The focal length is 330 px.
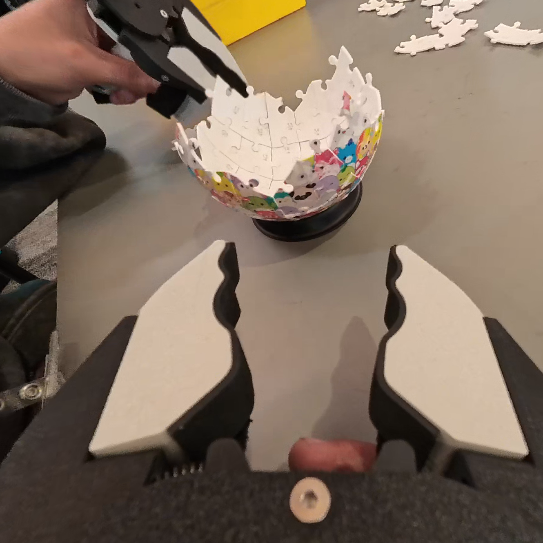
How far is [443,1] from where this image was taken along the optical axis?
1.216 feet

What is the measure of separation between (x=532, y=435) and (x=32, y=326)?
37.2 cm

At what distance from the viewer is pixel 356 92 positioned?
22.4cm

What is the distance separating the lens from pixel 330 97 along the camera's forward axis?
9.54 inches

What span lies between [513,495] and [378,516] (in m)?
0.024

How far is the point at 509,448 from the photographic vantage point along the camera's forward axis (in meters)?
0.054

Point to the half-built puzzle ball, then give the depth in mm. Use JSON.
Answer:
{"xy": [283, 152], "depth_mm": 273}

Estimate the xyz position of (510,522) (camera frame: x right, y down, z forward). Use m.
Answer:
(0.035, 0.036, 0.043)

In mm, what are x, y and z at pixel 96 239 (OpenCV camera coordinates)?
(-155, -30, 326)

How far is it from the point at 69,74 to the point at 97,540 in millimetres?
342

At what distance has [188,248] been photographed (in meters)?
0.277

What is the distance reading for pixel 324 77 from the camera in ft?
1.177

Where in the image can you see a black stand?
[308,220]

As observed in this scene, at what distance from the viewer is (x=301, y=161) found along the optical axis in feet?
0.538

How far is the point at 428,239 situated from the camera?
20.3 centimetres
